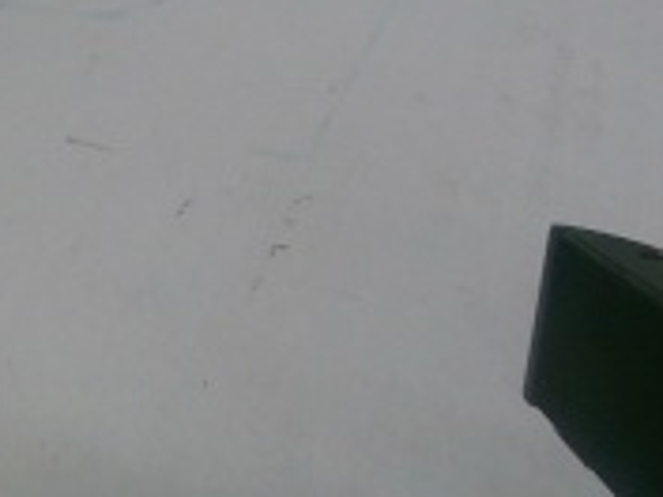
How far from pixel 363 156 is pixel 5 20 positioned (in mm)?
144

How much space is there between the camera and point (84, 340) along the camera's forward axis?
0.17 metres

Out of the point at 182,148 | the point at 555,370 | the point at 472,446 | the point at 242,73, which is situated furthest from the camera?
the point at 242,73

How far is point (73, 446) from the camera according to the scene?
153mm

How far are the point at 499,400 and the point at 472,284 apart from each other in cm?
3.0

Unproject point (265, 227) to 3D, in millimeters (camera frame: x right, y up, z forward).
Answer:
(-16, 5, 199)

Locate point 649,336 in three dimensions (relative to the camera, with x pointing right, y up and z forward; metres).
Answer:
(0.030, -0.009, 0.090)

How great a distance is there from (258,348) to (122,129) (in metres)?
0.09

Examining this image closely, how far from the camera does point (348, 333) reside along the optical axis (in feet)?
0.58

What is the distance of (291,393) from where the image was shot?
0.17m

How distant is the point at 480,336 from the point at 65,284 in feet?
0.30

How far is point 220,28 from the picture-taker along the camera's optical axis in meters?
0.27

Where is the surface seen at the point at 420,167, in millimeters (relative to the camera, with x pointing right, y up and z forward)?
(21, 21, 217)

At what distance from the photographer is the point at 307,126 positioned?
0.23m

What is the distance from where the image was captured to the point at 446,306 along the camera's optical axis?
184 mm

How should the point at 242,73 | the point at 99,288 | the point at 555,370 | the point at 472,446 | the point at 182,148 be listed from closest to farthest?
the point at 555,370, the point at 472,446, the point at 99,288, the point at 182,148, the point at 242,73

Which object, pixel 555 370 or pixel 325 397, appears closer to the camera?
pixel 555 370

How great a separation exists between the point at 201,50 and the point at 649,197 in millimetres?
132

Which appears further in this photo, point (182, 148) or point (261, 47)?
point (261, 47)

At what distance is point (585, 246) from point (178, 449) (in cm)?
8.8

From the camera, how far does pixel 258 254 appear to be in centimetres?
19.3

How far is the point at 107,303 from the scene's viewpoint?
18.0 centimetres
